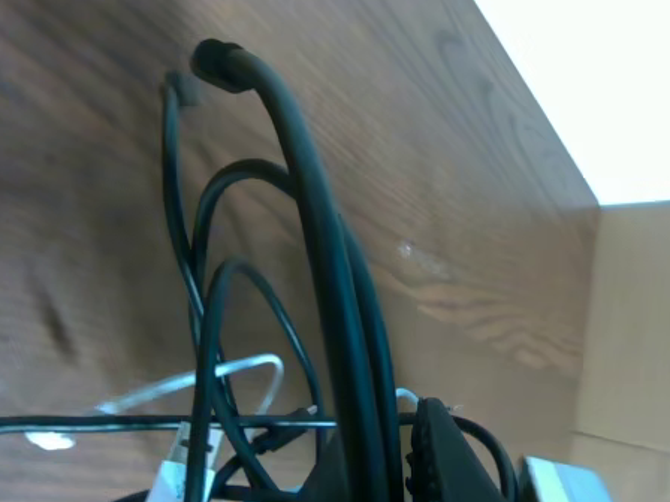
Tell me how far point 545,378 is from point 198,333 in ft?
1.825

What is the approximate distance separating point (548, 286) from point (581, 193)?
21.7 centimetres

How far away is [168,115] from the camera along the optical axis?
0.912 ft

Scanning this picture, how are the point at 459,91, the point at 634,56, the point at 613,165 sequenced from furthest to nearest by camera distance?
the point at 613,165
the point at 634,56
the point at 459,91

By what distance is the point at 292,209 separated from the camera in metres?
0.341

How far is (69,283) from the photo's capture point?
9.67 inches

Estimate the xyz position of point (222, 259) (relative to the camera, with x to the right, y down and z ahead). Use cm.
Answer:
(-6.6, 0.5, 30.2)

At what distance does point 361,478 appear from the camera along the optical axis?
65 millimetres

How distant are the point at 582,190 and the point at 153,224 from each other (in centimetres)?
74.7

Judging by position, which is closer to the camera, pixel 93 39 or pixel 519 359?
pixel 93 39

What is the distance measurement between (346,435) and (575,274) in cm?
80.3

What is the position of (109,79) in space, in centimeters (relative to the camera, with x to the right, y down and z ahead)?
(-11.2, -8.6, 25.9)

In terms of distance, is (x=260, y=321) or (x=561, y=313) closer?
(x=260, y=321)

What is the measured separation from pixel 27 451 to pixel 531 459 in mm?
219

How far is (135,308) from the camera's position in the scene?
26.7cm

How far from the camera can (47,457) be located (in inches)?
9.37

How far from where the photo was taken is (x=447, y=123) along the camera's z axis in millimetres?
485

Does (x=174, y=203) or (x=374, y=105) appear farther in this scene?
(x=374, y=105)

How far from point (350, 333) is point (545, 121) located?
70.0 cm

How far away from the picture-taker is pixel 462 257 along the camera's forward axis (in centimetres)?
50.5

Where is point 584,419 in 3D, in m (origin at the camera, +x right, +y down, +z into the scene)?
(0.418, 0.283, 0.764)

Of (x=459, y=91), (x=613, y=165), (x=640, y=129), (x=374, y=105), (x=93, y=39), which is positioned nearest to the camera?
(x=93, y=39)

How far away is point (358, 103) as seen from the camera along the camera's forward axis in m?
0.389
